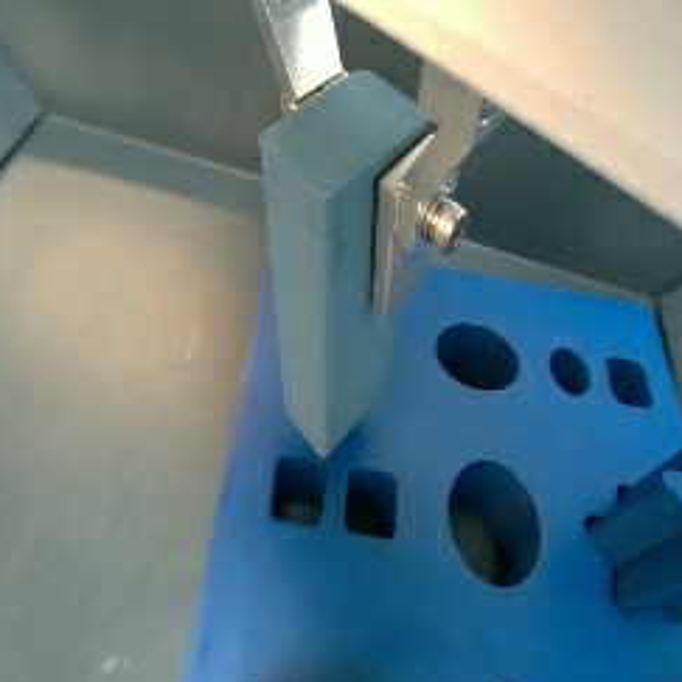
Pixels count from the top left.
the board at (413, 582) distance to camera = 18.4 cm
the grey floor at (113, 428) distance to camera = 25.3 cm
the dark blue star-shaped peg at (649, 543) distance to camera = 17.4 cm
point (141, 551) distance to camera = 22.6 cm
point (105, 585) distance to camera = 21.8 cm
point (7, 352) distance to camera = 26.7 cm
